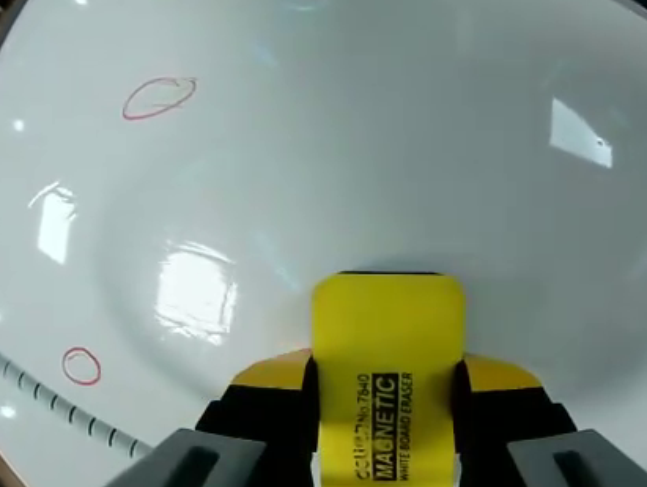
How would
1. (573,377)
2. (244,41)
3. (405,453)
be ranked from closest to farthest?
(405,453), (573,377), (244,41)

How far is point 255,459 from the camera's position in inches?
2.14

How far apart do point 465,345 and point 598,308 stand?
6.7 centimetres

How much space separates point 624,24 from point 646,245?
14.3cm

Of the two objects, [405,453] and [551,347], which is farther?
[551,347]

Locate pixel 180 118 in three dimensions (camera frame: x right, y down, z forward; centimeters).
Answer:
(-7.2, -5.8, 14.4)

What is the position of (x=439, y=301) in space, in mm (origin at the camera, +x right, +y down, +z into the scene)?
(35, 18, 95)

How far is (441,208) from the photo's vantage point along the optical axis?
0.403ft

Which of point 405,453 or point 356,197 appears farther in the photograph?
point 356,197

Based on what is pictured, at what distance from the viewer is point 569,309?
0.112m

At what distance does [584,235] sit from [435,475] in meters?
0.115

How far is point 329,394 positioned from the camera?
0.315 ft

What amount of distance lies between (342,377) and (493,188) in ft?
0.302

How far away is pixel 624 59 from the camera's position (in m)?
0.107

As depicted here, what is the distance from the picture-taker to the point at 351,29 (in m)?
0.132

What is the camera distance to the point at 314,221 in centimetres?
13.1

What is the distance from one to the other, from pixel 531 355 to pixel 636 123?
0.439ft

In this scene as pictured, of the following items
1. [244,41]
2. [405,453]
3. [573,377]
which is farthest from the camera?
[244,41]

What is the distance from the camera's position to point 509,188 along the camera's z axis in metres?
0.118

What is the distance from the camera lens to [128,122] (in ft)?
0.492

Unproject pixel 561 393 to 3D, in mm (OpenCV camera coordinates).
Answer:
(102, 72, 110)

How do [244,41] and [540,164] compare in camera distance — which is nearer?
[540,164]
